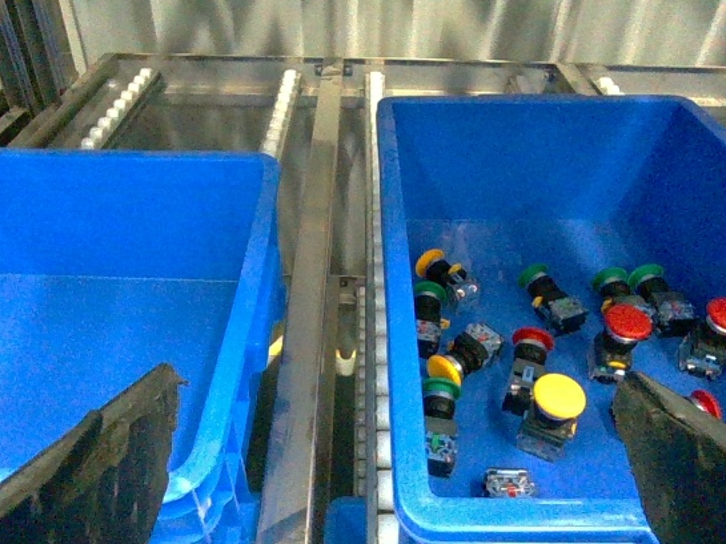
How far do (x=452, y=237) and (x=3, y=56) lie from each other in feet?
2.575

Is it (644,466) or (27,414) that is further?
(27,414)

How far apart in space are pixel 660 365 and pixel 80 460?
23.20 inches

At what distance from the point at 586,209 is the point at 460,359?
33.7 cm

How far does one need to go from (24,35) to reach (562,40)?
935mm

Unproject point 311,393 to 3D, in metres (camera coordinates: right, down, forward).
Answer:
(-0.044, 0.101, 0.445)

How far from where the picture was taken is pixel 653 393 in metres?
0.092

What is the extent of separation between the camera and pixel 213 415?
0.295 metres

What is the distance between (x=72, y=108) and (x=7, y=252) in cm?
39.2

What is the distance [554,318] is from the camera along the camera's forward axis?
0.573m

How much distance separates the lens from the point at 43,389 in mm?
496

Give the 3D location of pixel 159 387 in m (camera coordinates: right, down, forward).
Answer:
(-0.035, 0.020, 0.090)

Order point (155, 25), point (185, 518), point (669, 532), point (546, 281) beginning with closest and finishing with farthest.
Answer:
point (669, 532), point (185, 518), point (546, 281), point (155, 25)

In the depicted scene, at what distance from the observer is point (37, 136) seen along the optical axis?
31.42 inches

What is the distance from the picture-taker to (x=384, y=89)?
956 mm

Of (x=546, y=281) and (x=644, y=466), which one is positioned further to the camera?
(x=546, y=281)

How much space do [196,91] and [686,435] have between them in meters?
1.024

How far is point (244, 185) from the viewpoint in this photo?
519 mm

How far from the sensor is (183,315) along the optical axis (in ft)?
1.864

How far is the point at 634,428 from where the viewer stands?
0.096m

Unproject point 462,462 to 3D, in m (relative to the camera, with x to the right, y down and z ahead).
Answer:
(0.086, 0.164, 0.464)

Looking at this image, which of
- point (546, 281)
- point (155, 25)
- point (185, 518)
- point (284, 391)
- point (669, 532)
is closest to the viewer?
point (669, 532)

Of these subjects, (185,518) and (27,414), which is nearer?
(185,518)
